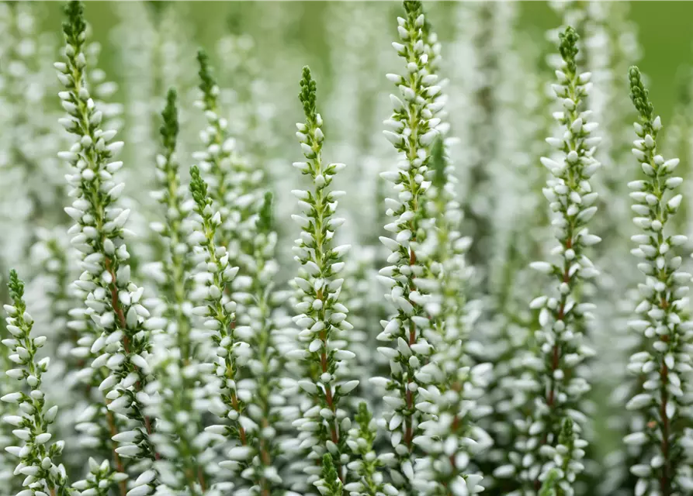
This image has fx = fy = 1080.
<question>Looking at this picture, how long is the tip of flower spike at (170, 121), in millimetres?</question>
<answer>17mm.</answer>
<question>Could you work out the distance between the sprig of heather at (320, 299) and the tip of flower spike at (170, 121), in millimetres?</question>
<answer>67mm.</answer>
